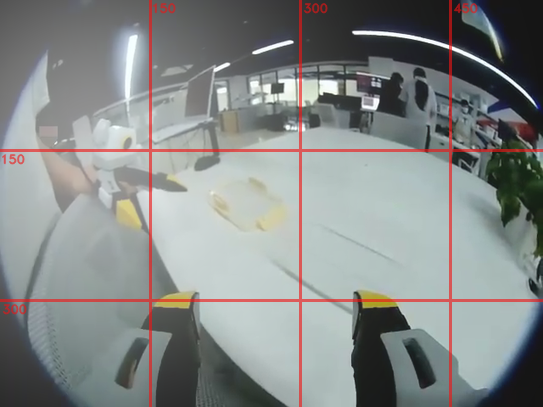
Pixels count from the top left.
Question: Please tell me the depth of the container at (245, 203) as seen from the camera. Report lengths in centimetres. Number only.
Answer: 37.9

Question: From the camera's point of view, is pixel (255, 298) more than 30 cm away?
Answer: Nope

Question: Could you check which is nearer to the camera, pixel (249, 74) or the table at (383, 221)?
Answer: table at (383, 221)

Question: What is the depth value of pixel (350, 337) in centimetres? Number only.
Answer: 14.9

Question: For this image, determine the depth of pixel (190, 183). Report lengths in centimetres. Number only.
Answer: 49.1

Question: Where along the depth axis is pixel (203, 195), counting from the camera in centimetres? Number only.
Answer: 42.5

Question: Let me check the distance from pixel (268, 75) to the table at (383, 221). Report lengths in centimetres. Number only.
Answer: 588.4

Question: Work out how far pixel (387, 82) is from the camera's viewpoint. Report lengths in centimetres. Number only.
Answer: 205.8

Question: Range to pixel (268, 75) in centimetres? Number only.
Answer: 446.5

